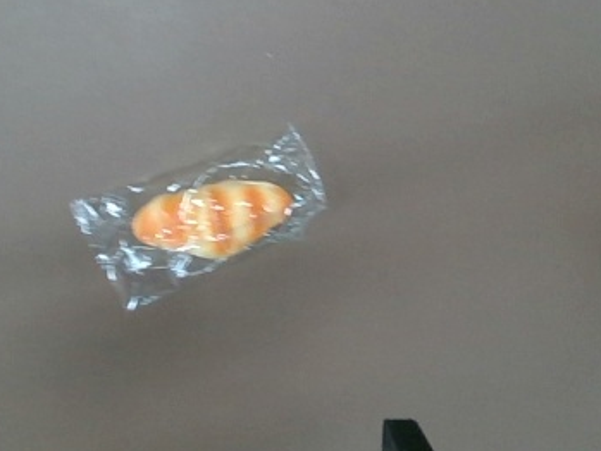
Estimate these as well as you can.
> Point (26, 28) or point (531, 278): which one is farther away from the camera?
Point (531, 278)
> At what distance from the camera does the croissant seen at (205, 217) appear, in centimeters?
54.7 centimetres
> distance from camera to point (364, 69), in centimeters?
57.7 centimetres
> What depth does the camera see point (526, 150) at, in centimeters?
62.5 centimetres
